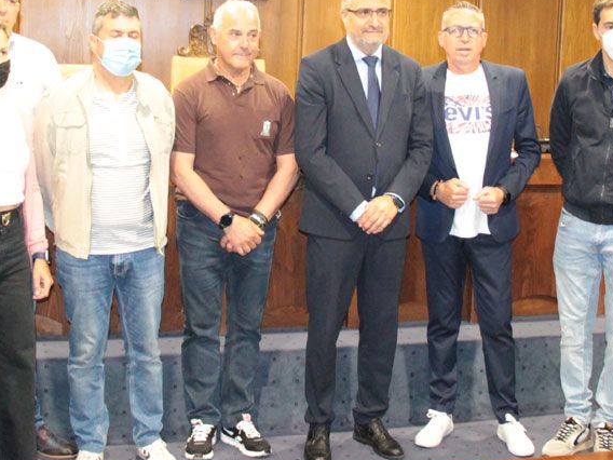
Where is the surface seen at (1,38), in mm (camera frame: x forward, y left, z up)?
(3008, 848, 533)

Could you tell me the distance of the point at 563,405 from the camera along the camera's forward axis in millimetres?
4375

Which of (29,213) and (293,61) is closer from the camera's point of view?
(29,213)

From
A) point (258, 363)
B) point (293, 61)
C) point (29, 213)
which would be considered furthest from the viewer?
point (293, 61)

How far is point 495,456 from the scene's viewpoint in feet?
12.5

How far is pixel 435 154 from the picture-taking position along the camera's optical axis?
3774mm

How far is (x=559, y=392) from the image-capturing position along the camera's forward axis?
14.3ft

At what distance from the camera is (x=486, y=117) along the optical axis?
374cm

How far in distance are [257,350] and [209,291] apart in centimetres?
30

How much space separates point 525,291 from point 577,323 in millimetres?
972

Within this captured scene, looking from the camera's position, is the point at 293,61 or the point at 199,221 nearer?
the point at 199,221

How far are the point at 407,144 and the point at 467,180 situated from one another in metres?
0.27

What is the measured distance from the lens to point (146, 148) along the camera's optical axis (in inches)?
133

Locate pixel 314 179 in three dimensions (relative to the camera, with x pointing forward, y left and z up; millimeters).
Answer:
(3508, -26, 162)

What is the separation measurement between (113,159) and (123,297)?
0.45 meters

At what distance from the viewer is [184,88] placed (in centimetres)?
354

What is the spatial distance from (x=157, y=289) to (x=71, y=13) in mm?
3429

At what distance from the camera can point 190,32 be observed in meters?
6.40

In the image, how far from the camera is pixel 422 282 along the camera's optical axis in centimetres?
459

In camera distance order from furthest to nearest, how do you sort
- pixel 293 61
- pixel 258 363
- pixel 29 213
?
pixel 293 61 > pixel 258 363 > pixel 29 213

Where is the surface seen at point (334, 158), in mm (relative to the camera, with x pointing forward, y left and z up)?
(3569, -90, 236)

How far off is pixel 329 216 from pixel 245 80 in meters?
0.52
